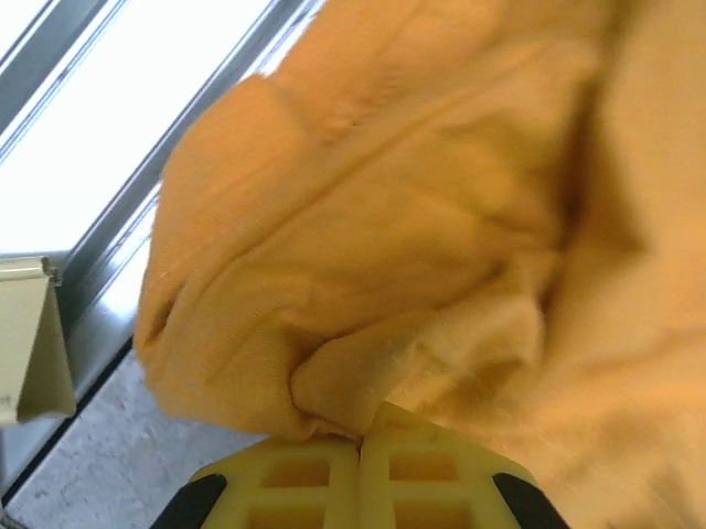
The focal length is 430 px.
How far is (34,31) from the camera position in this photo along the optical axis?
8.0 cm

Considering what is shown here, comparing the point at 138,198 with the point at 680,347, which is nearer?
the point at 138,198

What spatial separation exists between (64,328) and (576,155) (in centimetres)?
12.5

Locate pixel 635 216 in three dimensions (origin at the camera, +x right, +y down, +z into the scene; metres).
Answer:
(0.070, -0.012, 0.107)

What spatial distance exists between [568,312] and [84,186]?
11.4cm

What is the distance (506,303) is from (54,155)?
0.101 metres

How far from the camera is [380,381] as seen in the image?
83mm

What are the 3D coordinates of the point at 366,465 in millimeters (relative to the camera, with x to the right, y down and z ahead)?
(2, 31, 66)

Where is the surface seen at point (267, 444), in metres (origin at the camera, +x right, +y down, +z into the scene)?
(-0.015, 0.031, 0.074)

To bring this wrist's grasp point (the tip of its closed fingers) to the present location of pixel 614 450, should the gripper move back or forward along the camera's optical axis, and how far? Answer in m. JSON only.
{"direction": "forward", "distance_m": 0.027}

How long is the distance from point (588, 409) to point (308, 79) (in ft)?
0.361

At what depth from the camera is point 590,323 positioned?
0.107 m

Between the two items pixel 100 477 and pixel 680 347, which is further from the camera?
pixel 680 347

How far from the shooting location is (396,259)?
0.326 ft

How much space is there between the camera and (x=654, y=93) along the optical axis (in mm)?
108

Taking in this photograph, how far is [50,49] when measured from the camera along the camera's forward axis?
0.081 metres

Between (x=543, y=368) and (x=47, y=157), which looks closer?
(x=47, y=157)

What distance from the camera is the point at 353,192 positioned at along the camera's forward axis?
9.5 cm

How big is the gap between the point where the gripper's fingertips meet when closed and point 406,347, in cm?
2.1

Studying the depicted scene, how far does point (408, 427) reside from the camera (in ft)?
0.261

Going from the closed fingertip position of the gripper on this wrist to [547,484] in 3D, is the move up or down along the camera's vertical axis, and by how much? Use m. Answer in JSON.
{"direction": "down", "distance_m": 0.025}

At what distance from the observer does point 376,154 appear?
0.096 m

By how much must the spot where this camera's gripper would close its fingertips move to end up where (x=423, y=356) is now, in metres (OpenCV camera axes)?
(0.014, -0.015, 0.001)

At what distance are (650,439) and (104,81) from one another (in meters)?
0.164
